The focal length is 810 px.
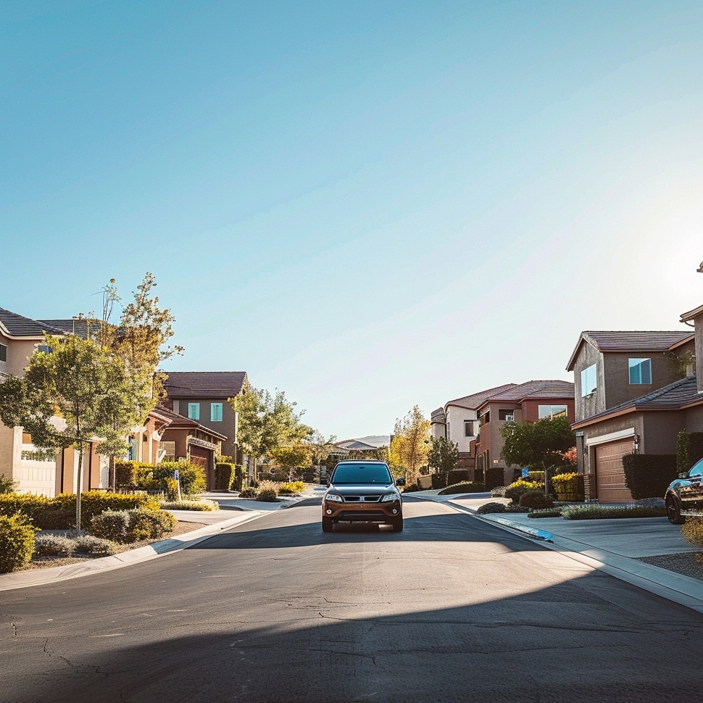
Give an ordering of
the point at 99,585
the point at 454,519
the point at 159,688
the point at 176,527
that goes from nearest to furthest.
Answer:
the point at 159,688
the point at 99,585
the point at 176,527
the point at 454,519

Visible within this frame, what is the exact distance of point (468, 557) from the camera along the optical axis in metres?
14.6

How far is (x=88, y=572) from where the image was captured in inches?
552

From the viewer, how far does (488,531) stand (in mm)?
21125

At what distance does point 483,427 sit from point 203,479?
32.4m

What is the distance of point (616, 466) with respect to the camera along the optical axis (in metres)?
32.6

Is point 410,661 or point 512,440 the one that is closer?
point 410,661

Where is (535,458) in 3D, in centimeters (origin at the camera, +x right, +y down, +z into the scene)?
(1059, 617, 4675)

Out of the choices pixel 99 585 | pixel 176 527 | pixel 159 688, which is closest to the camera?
pixel 159 688

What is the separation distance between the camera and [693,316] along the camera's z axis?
29.0 meters

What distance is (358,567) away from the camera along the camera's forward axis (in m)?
13.1

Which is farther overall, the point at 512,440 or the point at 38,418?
the point at 512,440

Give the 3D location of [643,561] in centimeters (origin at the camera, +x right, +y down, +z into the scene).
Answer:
(503, 362, 1395)

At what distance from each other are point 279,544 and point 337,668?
38.6ft

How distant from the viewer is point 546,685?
590cm

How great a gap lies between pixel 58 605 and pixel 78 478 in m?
7.95

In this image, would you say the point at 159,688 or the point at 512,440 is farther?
the point at 512,440

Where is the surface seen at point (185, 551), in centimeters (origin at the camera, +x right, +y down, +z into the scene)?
(-356, 428, 1740)

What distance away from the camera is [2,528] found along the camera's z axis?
527 inches

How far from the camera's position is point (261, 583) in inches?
459

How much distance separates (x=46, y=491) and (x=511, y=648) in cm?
2058

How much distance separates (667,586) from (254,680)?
24.5 ft

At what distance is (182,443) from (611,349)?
969 inches
